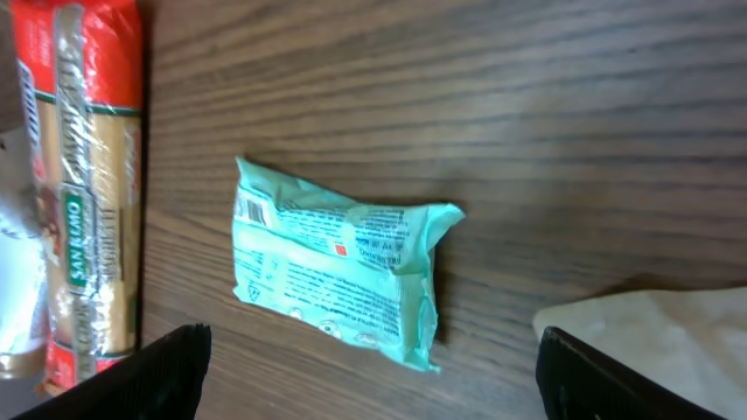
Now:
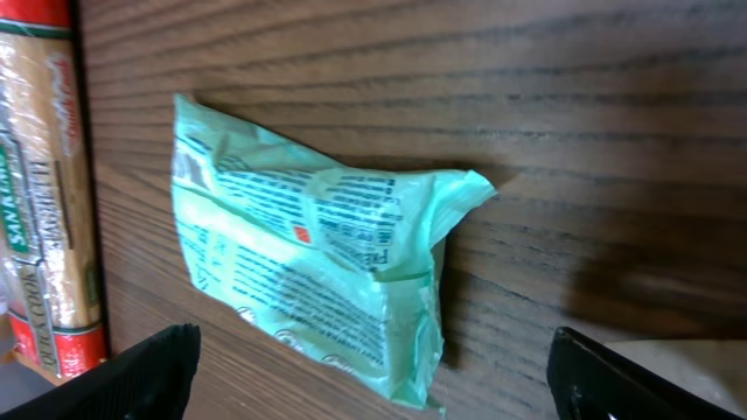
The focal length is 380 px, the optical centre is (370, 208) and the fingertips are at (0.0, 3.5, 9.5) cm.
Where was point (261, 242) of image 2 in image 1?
[308, 258]
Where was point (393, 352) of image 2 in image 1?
[405, 325]
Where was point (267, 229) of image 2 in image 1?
[313, 249]
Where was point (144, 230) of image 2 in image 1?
[188, 262]
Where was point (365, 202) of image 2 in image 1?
[386, 225]
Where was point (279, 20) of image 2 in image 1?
[315, 108]
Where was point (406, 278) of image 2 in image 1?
[413, 273]
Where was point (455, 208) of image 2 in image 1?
[441, 226]
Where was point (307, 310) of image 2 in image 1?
[342, 304]
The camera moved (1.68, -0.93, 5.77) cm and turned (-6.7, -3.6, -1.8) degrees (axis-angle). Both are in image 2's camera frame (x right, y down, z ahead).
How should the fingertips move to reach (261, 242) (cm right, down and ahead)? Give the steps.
Match in image 1: (308, 258)
Lens distortion: small
Without the rotation = (308, 258) rotated by (6.7, 3.6, 1.8) degrees = (332, 211)
Parallax in x = 332 − 261 = 71 px
Pixels from centre = 332 − 370 = -38 px
Depth = (focal length × move right − pixels from centre × move ahead) ÷ parallax = (380 × 1.68 − (-38) × 5.77) ÷ 71 = (638.4 − (-219.26)) ÷ 71 = 857.66 ÷ 71 = 12.1 cm
Right of the camera = (x − centre x) × depth ÷ focal length = (261 − 370) × 12.1 ÷ 380 = -3.5 cm
Down from the camera = (y − centre y) × depth ÷ focal length = (242 − 208) × 12.1 ÷ 380 = 1.1 cm
Offset = (right, down, depth) − fingertips = (-3.5, 1.1, 12.1) − (0.0, 3.5, 9.5) = (-3.5, -2.4, 2.6) cm
Would closing now pinch that exact spot? no
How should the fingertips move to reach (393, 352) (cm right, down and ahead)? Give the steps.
Match in image 1: (405, 325)
Lens distortion: small
Without the rotation = (405, 325) rotated by (6.7, 3.6, 1.8) degrees = (425, 280)
Parallax in y = 280 − 352 = -72 px
Pixels from centre = 280 − 208 = 72 px
Depth = (focal length × move down − pixels from centre × move ahead) ÷ parallax = (380 × (-0.93) − 72 × 5.77) ÷ (-72) = (-353.4 − 415.44) ÷ (-72) = -768.84 ÷ (-72) = 10.7 cm
Right of the camera = (x − centre x) × depth ÷ focal length = (393 − 370) × 10.7 ÷ 380 = 0.6 cm
Down from the camera = (y − centre y) × depth ÷ focal length = (352 − 208) × 10.7 ÷ 380 = 4.1 cm
Offset = (right, down, depth) − fingertips = (0.6, 4.1, 10.7) − (0.0, 3.5, 9.5) = (0.6, 0.6, 1.2) cm
Would closing now pinch that exact spot? maybe
